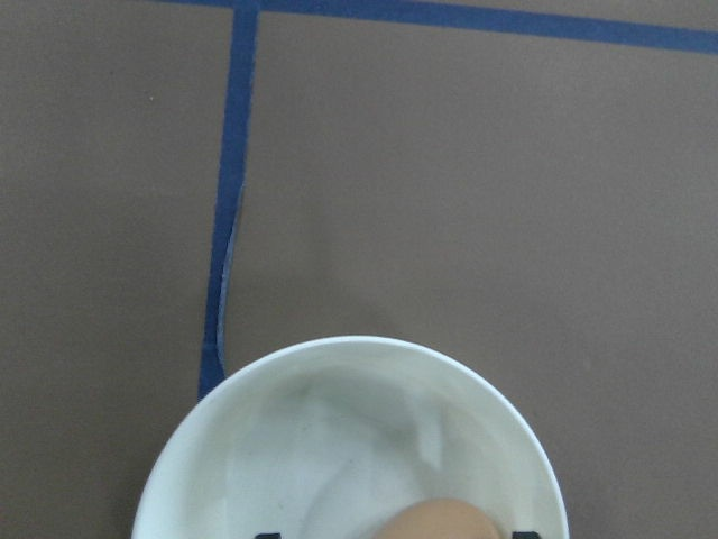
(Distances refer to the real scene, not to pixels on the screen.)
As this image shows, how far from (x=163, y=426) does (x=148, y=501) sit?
36 millimetres

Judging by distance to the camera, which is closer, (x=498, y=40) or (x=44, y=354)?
(x=44, y=354)

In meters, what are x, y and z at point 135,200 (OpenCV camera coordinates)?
(-0.083, -0.027, 0.193)

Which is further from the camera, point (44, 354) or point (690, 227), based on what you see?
point (690, 227)

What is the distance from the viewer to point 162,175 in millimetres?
194

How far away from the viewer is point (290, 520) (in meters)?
0.18

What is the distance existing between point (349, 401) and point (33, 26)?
183 mm

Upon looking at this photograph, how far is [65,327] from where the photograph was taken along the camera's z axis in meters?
0.19

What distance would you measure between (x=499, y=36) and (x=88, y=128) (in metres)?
0.16

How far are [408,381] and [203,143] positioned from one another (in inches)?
4.55

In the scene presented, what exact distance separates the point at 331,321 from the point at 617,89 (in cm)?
14.8

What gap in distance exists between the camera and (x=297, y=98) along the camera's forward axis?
200 mm

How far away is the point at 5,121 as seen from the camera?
0.627 feet

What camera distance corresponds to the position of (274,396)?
177 millimetres

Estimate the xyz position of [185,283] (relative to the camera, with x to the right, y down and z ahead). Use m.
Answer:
(-0.064, 0.004, 0.191)

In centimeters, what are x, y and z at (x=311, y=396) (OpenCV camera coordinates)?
(-1.7, 4.3, 18.2)

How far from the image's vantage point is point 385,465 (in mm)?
186

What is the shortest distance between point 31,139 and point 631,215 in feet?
0.75

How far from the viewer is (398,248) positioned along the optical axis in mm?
198

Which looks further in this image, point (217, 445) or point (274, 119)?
point (274, 119)

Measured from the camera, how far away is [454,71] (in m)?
0.21
